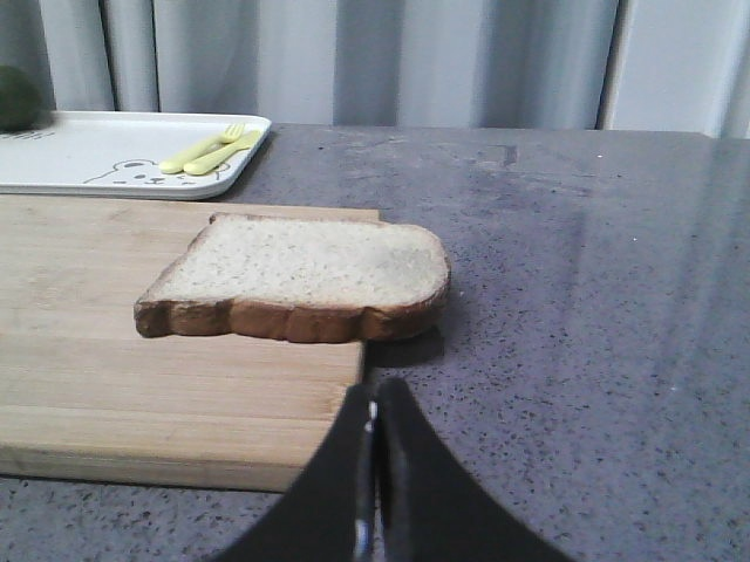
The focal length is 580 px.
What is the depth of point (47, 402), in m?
0.220
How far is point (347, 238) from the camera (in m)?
0.320
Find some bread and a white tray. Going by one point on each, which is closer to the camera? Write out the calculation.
Bread: pixel (302, 280), depth ≈ 27.6 cm
White tray: pixel (95, 153), depth ≈ 56.4 cm
Depths: 27.6 < 56.4
Closer: bread
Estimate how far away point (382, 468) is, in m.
0.095
